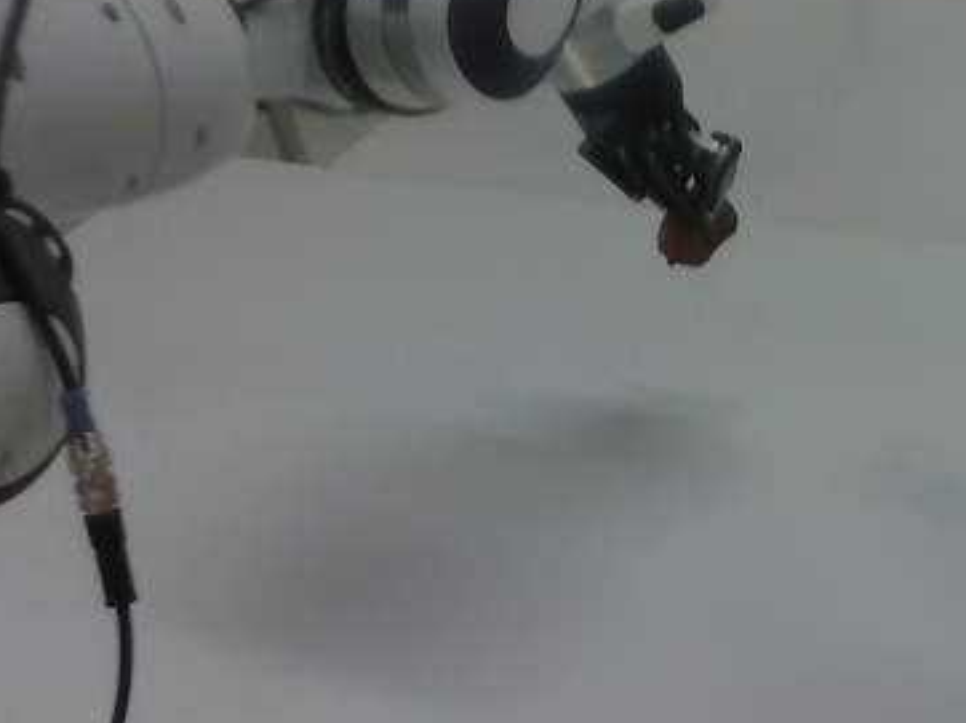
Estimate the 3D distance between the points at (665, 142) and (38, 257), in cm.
51.7
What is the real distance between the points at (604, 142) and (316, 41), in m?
0.209
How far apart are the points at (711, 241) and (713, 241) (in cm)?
0.3
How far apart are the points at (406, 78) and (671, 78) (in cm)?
20.3
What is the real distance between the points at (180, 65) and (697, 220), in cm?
49.0
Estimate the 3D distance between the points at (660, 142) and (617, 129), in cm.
4.0
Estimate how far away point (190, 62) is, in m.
0.689
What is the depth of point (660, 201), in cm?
112.4
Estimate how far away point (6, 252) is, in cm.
58.8
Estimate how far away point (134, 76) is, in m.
0.666
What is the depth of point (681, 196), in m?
1.103
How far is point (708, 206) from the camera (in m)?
1.094
